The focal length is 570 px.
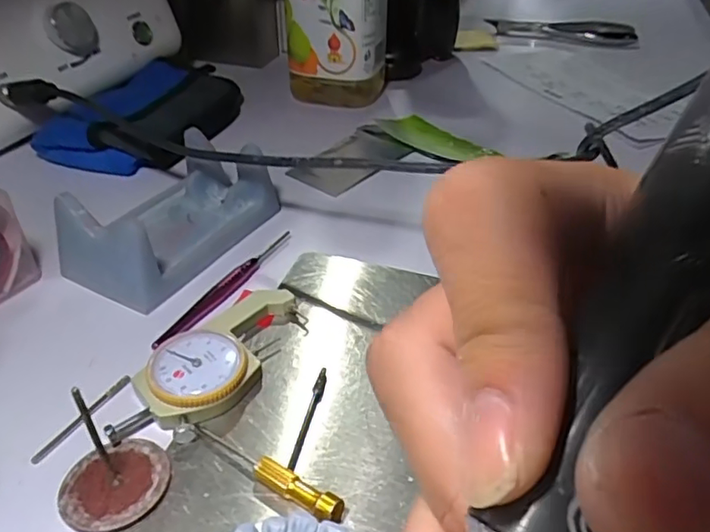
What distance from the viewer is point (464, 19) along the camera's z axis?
0.722m

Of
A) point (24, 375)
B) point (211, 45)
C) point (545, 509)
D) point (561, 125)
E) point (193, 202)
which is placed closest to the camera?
point (545, 509)

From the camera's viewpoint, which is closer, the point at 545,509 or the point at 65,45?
the point at 545,509

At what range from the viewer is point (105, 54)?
1.417 ft

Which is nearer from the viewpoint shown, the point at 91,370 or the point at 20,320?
the point at 91,370

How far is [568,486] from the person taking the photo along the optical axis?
0.079 m

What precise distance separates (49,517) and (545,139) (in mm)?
406

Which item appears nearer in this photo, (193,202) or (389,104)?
(193,202)

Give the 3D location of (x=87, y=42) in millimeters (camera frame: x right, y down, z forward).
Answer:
(-195, -163, 418)

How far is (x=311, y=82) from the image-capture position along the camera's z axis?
466 mm

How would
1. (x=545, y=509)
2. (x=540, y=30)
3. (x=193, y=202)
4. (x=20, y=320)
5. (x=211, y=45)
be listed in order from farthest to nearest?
(x=540, y=30) > (x=211, y=45) > (x=193, y=202) > (x=20, y=320) > (x=545, y=509)

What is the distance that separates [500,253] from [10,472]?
194mm

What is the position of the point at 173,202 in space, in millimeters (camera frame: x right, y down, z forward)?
(-104, -36, 328)

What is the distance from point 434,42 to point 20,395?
1.601 ft

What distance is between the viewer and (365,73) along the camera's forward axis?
1.484 ft

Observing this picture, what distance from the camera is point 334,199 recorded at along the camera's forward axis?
13.82 inches

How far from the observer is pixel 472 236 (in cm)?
9.0

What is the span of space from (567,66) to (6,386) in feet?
1.797

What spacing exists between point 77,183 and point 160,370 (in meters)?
0.225

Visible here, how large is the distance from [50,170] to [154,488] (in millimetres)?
275

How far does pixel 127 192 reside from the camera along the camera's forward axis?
15.34 inches

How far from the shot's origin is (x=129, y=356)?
24.3cm

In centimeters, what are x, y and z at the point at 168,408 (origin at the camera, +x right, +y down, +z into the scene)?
(-6.8, 5.2, 20.9)
